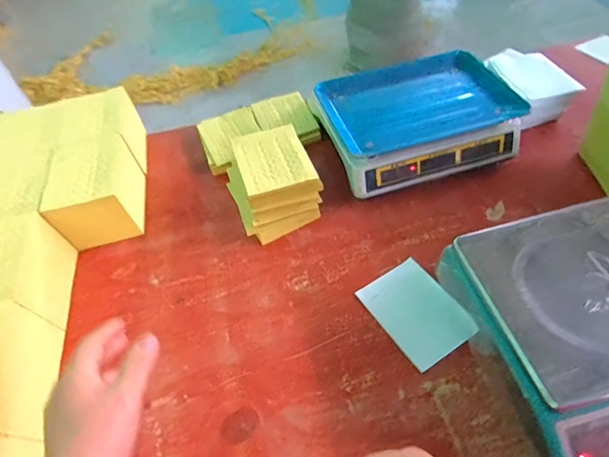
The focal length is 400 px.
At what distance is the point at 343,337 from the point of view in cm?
56.1

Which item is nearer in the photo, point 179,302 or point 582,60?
point 179,302

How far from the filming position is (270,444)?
0.483 meters

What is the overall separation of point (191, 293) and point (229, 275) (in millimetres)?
66

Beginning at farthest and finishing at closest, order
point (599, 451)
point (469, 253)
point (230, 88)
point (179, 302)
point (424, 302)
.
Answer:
point (230, 88) → point (179, 302) → point (424, 302) → point (469, 253) → point (599, 451)

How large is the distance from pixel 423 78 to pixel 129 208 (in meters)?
0.596

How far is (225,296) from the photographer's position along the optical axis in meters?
0.625

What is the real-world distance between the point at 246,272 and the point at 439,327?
0.307 meters

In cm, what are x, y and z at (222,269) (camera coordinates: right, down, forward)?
(-13.3, 6.7, 66.2)

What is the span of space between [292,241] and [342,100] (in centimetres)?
28.7

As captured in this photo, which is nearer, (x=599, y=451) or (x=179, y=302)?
(x=599, y=451)

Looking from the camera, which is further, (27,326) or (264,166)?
(264,166)

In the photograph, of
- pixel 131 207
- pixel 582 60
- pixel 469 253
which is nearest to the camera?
pixel 469 253

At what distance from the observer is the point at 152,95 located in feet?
8.092

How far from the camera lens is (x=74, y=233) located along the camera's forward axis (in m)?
0.679

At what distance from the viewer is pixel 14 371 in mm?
496

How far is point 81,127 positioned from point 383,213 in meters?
0.573

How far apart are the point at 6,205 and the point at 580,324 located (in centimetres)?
82.2

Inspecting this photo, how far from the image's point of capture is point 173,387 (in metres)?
0.545

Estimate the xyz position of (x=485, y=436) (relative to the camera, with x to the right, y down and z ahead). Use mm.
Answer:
(214, 245, 458)

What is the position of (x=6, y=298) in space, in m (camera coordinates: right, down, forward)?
(-0.386, 0.091, 0.531)

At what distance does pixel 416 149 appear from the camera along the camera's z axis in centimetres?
66.0

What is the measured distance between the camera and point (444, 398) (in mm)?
491
